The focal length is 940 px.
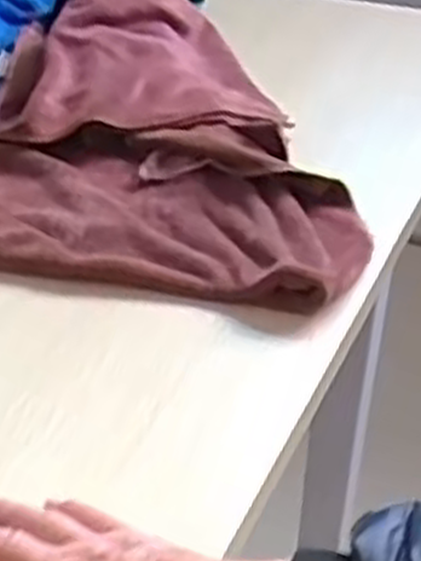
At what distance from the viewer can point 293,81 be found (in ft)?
4.317

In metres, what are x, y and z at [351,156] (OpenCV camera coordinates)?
(0.206, -0.178, 1.435)

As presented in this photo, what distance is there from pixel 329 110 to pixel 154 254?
0.770m

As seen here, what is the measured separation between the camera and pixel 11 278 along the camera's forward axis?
0.629m

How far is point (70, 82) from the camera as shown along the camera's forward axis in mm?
807

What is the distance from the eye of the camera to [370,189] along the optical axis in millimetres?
1490

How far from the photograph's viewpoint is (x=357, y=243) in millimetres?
656

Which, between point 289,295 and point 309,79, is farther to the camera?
point 309,79

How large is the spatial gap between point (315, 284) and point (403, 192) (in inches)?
36.54

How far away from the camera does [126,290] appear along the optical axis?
61.4cm

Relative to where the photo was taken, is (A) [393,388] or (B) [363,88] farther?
(A) [393,388]

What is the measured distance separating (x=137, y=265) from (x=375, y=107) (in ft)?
2.551

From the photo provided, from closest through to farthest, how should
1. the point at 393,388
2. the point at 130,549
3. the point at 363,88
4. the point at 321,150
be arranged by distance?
the point at 130,549, the point at 363,88, the point at 321,150, the point at 393,388

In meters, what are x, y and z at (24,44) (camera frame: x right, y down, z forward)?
(-0.162, -0.203, 0.856)

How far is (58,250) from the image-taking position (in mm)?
638

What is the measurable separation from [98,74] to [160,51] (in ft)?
0.243

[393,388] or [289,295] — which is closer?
[289,295]

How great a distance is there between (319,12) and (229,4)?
12.0 cm

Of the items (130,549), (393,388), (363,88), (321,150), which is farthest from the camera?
(393,388)

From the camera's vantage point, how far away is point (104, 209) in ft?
2.246

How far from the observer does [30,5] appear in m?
0.896

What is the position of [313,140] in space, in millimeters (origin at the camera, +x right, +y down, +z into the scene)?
(149, -198, 1417)

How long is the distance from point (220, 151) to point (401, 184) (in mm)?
801
